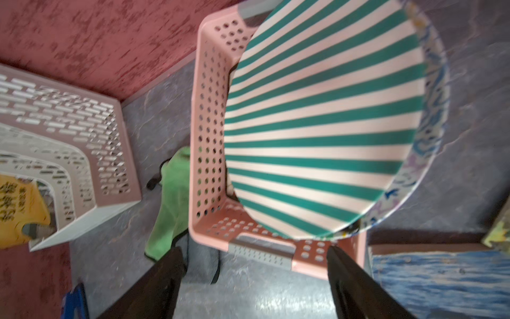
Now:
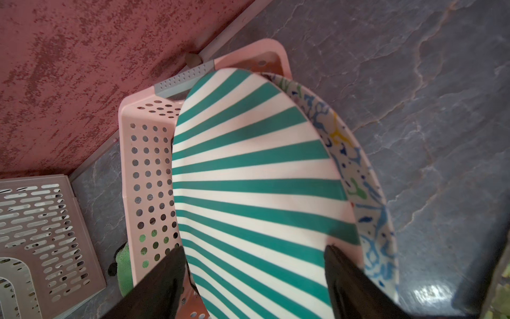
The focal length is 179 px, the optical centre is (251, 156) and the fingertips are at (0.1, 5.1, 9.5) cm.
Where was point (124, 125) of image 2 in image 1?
[202, 40]
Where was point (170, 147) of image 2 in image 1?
[227, 76]
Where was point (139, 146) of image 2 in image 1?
[208, 65]
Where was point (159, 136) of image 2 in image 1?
[221, 64]
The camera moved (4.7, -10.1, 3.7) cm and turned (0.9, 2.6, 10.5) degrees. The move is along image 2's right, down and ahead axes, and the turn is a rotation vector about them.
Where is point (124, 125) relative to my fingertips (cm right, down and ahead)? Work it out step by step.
In image 1: (202, 40)
Lens distortion: small, but non-square pixels can throw off triangulation
Depth by eye ≈ 22.6 cm
Right of the camera ≈ -16.0 cm
Down from the camera ≈ -3.7 cm
From the fingertips = (right, down, depth) - fingertips = (-16.0, -3.7, 22.6) - (0.1, 5.1, 9.5) = (-16.1, -8.8, 13.1) cm
Between the fingers? no
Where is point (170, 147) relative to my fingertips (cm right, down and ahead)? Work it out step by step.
In image 1: (227, 76)
Lens distortion: small, but non-square pixels can throw off triangulation
Depth by eye ≈ 28.1 cm
Right of the camera = (x - centre x) × depth / focal length = (170 - 251) × 28.1 / 179 = -12.7 cm
Down from the camera = (y - centre y) × depth / focal length = (147 - 156) × 28.1 / 179 = -1.4 cm
From the fingertips = (right, down, depth) - fingertips = (-12.7, -1.4, 28.1) - (0.1, 5.1, 9.5) = (-12.8, -6.5, 18.6) cm
Between the fingers? no
